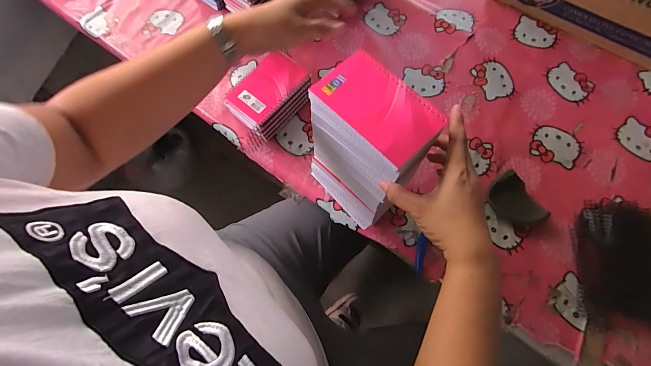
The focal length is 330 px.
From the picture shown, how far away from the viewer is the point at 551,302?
48.4 centimetres

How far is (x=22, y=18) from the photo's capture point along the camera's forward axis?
2.639 feet

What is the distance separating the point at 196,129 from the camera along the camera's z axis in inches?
50.25

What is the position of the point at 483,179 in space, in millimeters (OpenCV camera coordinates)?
(266, -7, 556)

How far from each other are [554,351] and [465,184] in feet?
1.055

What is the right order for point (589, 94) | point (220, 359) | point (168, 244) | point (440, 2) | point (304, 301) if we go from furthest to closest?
point (440, 2) > point (589, 94) > point (304, 301) > point (168, 244) > point (220, 359)

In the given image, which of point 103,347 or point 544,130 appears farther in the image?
point 544,130

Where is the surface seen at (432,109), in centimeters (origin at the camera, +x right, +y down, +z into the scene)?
(11.3, -7.7, 34.9)

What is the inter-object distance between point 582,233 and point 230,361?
553 millimetres

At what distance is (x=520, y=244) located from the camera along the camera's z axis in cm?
51.6

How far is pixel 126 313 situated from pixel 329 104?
259 mm

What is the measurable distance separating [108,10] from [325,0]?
1.878 feet

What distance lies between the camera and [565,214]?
0.527m

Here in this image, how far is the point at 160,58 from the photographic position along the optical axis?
35.7cm

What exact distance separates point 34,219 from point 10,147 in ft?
0.315

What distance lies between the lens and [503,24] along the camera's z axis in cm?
66.5

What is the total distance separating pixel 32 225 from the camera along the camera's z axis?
200 millimetres

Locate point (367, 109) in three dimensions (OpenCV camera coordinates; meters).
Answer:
(0.045, -0.078, 0.352)

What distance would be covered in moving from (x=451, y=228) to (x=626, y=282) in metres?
0.379

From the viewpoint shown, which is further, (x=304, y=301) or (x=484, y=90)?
(x=484, y=90)

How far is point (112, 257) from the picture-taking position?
215 mm

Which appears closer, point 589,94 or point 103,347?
point 103,347

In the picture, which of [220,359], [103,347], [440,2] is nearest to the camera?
[103,347]
